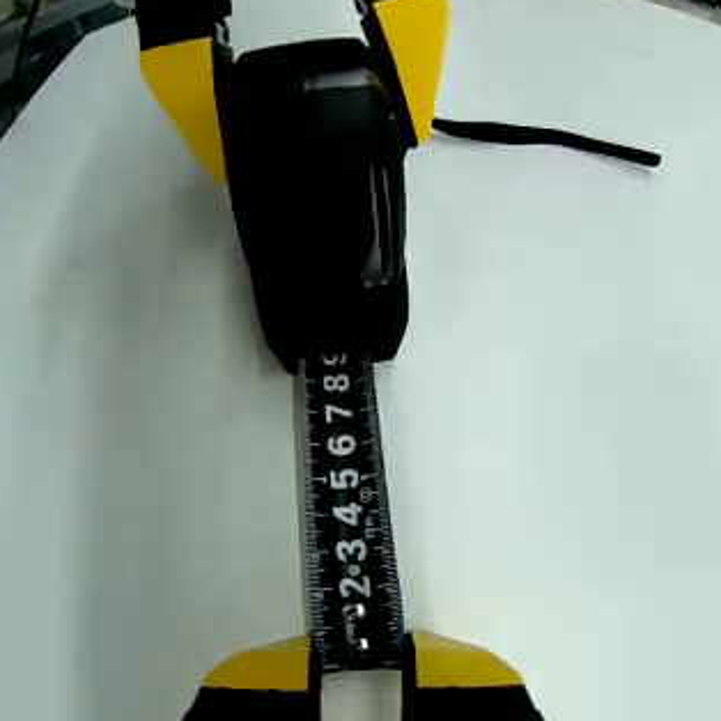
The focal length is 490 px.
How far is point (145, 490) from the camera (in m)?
0.145
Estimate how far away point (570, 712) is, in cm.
11.2
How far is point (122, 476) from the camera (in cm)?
14.7
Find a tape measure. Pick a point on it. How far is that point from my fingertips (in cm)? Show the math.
Where the fingertips would meet: pixel (381, 635), depth ≈ 12.5 cm
Tape measure: pixel (357, 625), depth ≈ 11.7 cm
Ahead = object depth − fingertip depth = 11.7 − 12.5 = -0.8 cm
Right of the fingertips ≈ -0.7 cm
Down from the fingertips ≈ -0.7 cm
Distance = √(ahead² + right² + down²) = √((-0.8)² + (-0.7)² + (-0.7)²) = 1.3 cm
